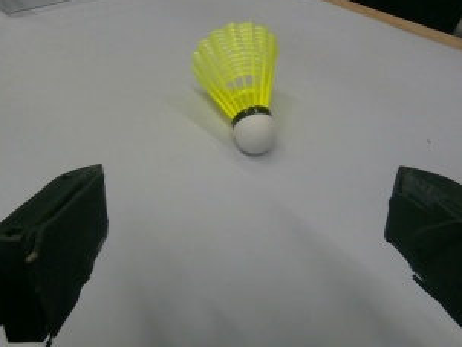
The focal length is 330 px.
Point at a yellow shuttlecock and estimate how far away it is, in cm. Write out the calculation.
Location: (233, 55)
Opposite edges: (232, 128), (236, 24)
Apparent size = √((236 - 232)² + (128 - 24)²) = 104 px
True size ≈ 7.0 cm
Depth = focal length · true size / apparent size = 330 · 7.0 / 104 = 22.2 cm
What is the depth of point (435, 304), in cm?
15.6
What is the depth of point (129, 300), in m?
0.150
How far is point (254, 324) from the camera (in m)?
0.146
